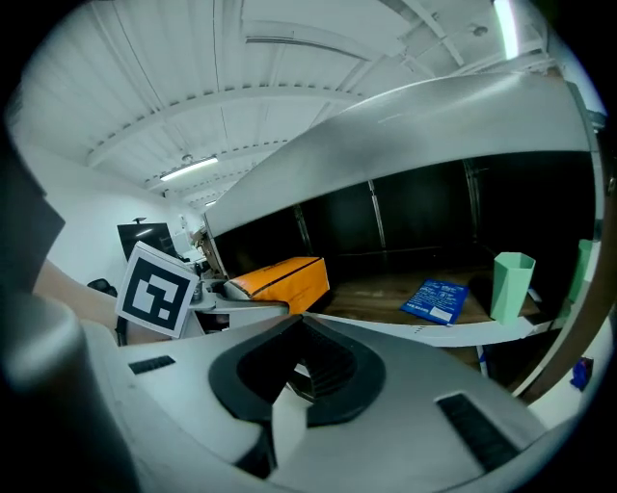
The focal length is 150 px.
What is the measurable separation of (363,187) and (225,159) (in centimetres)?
346.6

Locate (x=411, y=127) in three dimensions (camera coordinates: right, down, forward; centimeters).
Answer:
(8.9, -10.1, 8.8)

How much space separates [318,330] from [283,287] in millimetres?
128

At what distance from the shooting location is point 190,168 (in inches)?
81.00

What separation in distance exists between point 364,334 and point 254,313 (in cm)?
12.5

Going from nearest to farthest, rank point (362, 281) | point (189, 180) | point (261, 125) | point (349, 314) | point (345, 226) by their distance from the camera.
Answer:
1. point (349, 314)
2. point (362, 281)
3. point (345, 226)
4. point (261, 125)
5. point (189, 180)

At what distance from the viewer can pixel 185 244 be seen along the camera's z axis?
278.9cm

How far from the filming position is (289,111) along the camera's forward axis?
2.039 m

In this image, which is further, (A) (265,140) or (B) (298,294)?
(A) (265,140)

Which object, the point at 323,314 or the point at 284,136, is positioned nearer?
the point at 323,314

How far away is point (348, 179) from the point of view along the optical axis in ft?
0.446

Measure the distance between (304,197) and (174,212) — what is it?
509.4cm

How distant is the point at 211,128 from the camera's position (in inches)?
70.29

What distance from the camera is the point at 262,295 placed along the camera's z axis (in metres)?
0.182

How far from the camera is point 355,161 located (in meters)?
0.126

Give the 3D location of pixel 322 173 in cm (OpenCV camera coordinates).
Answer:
(1.7, -7.8, 14.8)

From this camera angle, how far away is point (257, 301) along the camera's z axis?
172 mm

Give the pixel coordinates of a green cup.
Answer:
(510, 286)

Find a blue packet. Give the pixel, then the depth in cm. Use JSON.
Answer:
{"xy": [437, 299], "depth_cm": 20.5}
